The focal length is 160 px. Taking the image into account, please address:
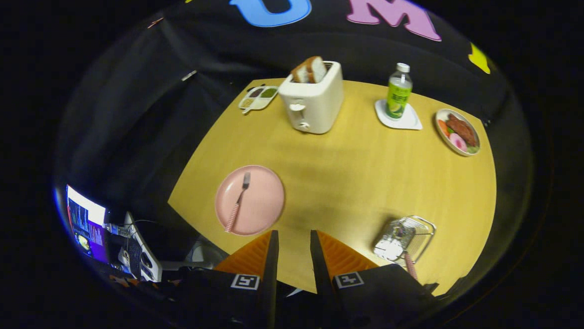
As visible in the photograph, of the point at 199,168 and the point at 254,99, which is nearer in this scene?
the point at 199,168

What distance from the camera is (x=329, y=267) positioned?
0.080 metres

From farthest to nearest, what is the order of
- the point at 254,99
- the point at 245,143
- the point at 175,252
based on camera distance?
1. the point at 175,252
2. the point at 254,99
3. the point at 245,143

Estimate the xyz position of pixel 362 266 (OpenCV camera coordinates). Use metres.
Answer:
(0.044, 0.072, 0.075)

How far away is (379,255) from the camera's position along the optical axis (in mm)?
253

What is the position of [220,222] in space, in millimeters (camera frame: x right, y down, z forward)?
(-213, 195, 422)

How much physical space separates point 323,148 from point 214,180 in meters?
0.373

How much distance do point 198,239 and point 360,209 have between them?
1614 millimetres

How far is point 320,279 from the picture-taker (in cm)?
7.0

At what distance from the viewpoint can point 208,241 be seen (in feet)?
4.235

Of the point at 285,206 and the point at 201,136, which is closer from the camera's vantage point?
the point at 285,206

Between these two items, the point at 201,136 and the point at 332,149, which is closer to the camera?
the point at 332,149

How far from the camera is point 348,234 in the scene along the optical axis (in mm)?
315

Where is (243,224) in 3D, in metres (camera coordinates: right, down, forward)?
(-0.130, 0.180, 0.392)

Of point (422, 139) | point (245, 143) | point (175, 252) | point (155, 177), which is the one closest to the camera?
point (422, 139)

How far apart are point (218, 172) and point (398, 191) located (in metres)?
0.544

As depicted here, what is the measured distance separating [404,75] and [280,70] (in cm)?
65.6

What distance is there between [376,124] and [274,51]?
62.6 cm

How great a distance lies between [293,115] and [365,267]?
430mm

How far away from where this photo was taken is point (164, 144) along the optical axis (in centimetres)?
82.4

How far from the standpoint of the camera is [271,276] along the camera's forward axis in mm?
72

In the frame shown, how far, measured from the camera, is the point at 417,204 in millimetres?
290

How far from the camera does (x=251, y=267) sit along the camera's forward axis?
8.0 centimetres
